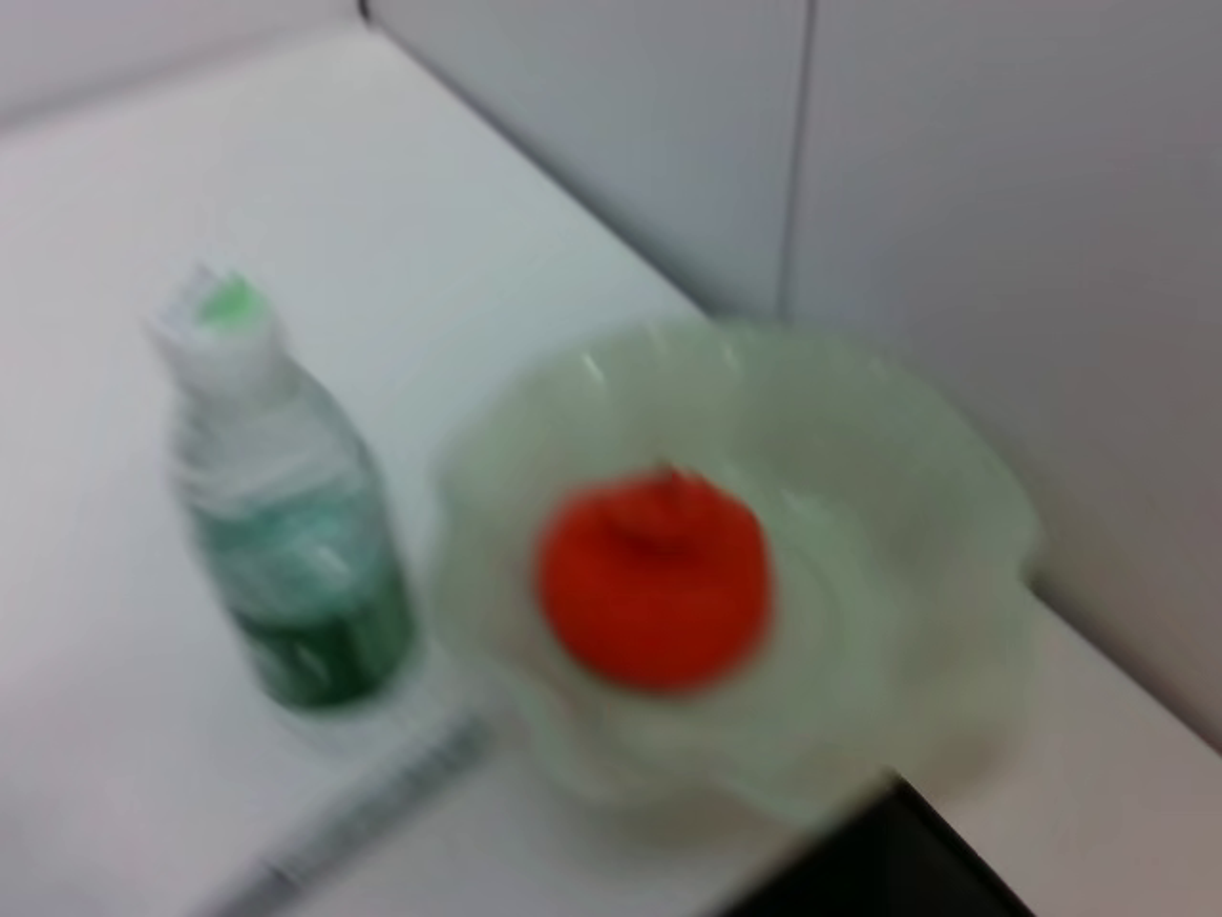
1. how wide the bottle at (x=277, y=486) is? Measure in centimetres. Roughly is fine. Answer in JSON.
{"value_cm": 5}
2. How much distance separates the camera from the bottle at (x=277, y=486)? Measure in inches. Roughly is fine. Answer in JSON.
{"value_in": 13}
